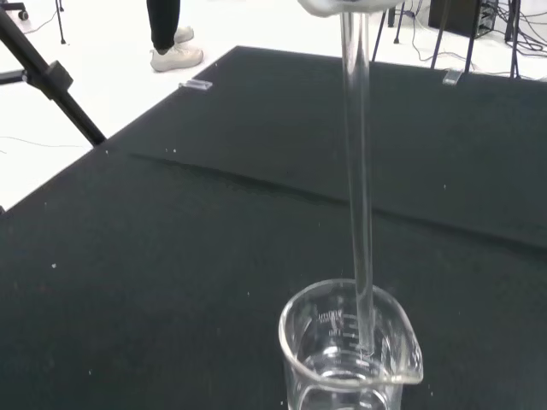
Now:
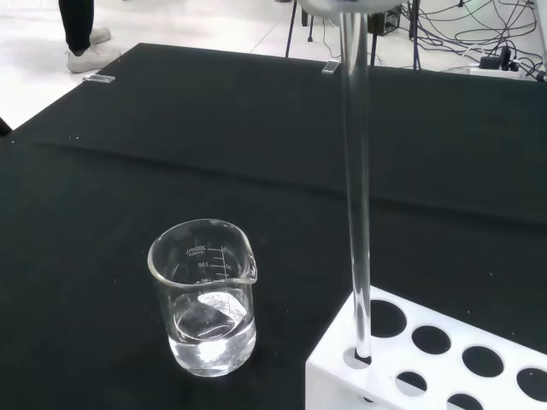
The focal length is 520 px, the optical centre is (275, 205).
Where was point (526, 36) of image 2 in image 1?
out of view
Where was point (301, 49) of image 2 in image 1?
[386, 52]
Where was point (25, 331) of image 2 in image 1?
[118, 386]
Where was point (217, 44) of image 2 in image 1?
[299, 45]
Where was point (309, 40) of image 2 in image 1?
[395, 42]
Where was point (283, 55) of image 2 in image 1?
[370, 58]
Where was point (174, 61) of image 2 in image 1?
[275, 66]
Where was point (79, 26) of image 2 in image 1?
[165, 25]
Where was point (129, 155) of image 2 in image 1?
[230, 173]
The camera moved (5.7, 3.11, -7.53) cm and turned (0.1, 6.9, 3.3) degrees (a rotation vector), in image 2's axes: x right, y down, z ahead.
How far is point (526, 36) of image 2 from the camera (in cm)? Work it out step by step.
Match in image 1: out of view, so can't triangulate
Depth by eye ≈ 288.4 cm
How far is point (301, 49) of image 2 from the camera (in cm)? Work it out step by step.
Match in image 1: (386, 52)
Lens distortion: small
With the camera's turn undone = (386, 52) rotated by (-0.1, -6.9, -3.3) degrees = (313, 51)
Parallax in x = 313 - 301 = 12 px
Pixels from centre = 313 - 275 = 38 px
Depth = (focal length * move right - pixels from centre * move ahead) / parallax = (520 * 5.7 - 38 * (-7.53)) / 12 = (2964 - (-286.14)) / 12 = 3250.14 / 12 = 270.8 cm
